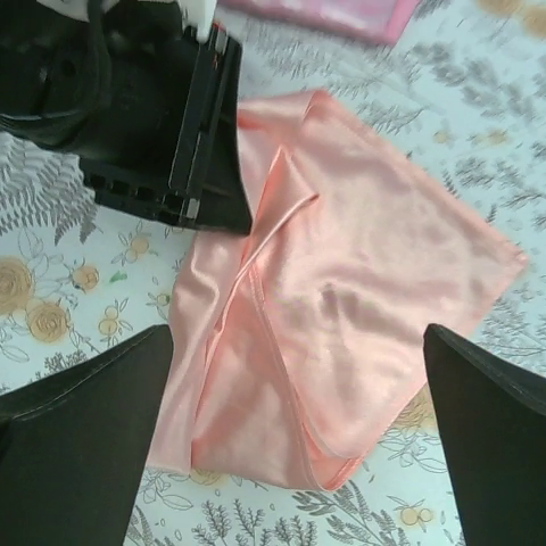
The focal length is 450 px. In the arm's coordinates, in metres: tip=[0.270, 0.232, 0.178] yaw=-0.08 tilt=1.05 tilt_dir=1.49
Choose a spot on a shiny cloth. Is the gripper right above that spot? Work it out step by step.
Shiny cloth: pixel (298, 319)
Going straight down, the gripper lands at: (298, 347)
Error right in the picture ≈ -0.001 m
Error up in the picture ≈ 0.020 m
Picture right, in the arm's axes = (cos(yaw), sin(yaw)) = (cos(-0.08), sin(-0.08)) = (0.997, -0.080)
Picture up, in the arm's axes = (-sin(yaw), cos(yaw)) = (0.080, 0.997)
Move = error right * picture right + error up * picture up = -0.001 * (0.997, -0.080) + 0.020 * (0.080, 0.997) = (0.001, 0.020) m
Goal = tip + move = (0.270, 0.232) + (0.001, 0.020) = (0.271, 0.252) m
Length of the move = sqrt(0.001^2 + 0.020^2) = 0.02002 m
Lined up (within 0.02 m)? 0.02002 >= 0.02, so no
